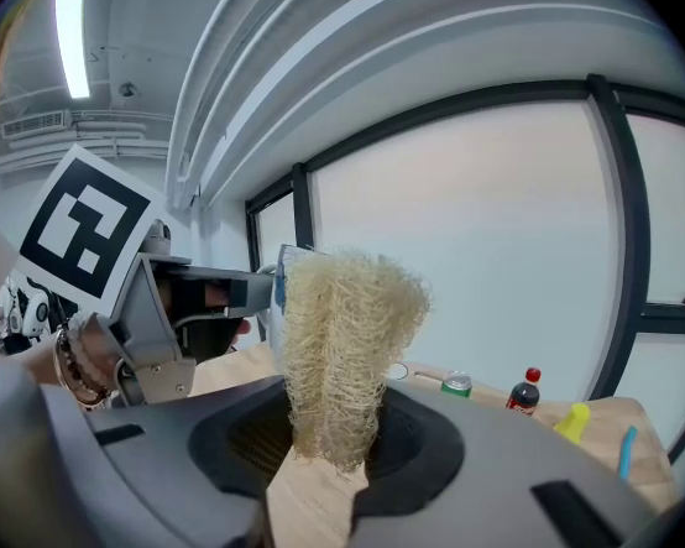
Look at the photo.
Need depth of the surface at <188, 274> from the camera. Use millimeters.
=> Roughly 89 millimeters from the viewpoint.
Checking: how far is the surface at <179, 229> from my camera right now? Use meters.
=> Looks like 1.871 meters.
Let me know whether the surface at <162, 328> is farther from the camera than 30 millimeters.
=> Yes
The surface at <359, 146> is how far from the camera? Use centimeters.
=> About 96.5 centimeters.
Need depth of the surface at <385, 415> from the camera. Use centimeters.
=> 7.3 centimeters or so.
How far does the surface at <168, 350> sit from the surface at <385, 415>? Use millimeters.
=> Around 118 millimeters, point to point.
